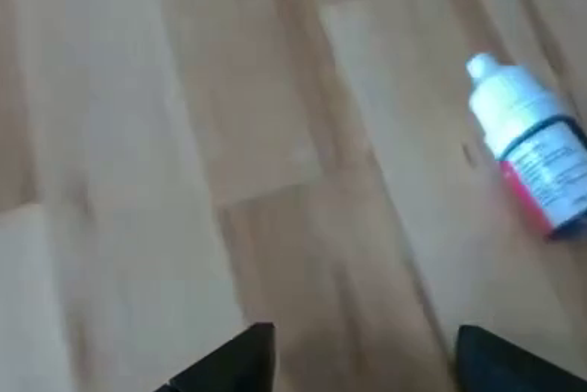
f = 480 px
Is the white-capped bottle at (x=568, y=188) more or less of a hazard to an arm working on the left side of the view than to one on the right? less
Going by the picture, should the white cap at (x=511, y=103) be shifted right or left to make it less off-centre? left
